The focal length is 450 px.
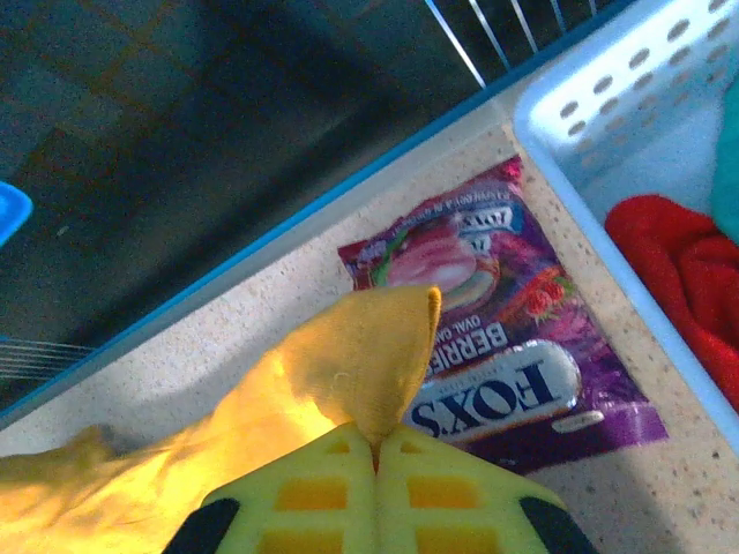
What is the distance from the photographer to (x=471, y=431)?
8.87 inches

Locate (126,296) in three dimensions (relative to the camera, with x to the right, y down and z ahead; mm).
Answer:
(-238, 14, 437)

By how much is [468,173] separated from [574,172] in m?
0.073

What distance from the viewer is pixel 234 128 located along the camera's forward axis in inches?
11.19

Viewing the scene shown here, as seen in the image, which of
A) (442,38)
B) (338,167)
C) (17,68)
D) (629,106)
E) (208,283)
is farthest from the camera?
(208,283)

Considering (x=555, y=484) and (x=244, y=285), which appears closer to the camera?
(x=555, y=484)

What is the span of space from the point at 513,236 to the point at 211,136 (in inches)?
7.66

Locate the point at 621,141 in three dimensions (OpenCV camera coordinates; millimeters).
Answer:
(120, -67, 215)

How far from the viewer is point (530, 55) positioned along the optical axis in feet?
0.934

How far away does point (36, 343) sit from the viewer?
1.569ft

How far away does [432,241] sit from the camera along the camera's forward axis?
0.815ft

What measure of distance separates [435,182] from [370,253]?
0.214 feet

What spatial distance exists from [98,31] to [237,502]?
0.236m

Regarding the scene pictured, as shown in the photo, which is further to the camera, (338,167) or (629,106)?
(338,167)

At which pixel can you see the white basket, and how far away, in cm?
(624,92), 18.6 cm

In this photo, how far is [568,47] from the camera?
27.3cm

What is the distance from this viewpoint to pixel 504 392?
21.7 cm

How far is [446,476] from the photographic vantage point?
71 mm
